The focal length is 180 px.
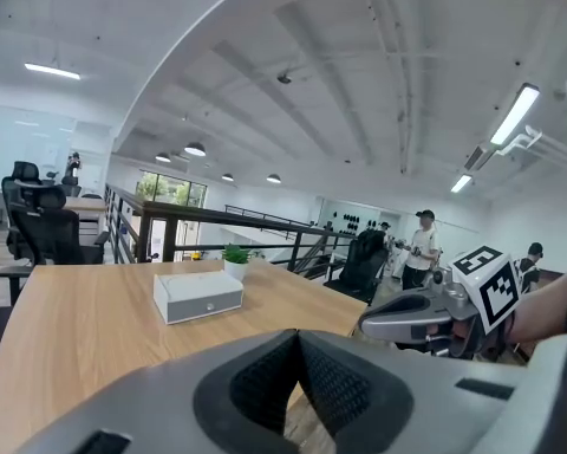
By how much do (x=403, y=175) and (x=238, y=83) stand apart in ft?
17.231

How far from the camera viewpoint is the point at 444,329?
14.1 centimetres

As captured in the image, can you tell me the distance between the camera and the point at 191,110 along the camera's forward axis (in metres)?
4.081

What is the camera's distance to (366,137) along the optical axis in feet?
13.537

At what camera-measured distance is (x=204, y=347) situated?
350mm

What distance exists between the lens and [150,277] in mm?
599

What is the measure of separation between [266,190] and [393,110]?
15.464ft

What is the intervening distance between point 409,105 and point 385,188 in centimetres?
323.6

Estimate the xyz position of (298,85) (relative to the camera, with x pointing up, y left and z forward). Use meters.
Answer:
(2.772, -0.241, 3.039)

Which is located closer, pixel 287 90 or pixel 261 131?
pixel 287 90

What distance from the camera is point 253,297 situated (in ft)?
2.193

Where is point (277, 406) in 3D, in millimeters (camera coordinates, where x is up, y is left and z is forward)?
(-96, 5, 69)

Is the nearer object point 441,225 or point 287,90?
point 287,90

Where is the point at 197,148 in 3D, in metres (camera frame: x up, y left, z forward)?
(1.914, 2.069, 4.005)

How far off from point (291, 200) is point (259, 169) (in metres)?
1.742

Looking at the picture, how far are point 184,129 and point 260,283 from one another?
6153mm

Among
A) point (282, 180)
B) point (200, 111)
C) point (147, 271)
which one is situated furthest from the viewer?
point (282, 180)

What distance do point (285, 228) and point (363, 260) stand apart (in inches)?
44.21

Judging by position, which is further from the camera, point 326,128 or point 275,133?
point 275,133

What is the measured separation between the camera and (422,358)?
0.163ft

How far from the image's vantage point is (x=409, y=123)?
271.1 centimetres

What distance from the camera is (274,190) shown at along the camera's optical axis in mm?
6461

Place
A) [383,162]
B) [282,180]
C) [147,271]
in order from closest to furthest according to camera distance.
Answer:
1. [147,271]
2. [383,162]
3. [282,180]
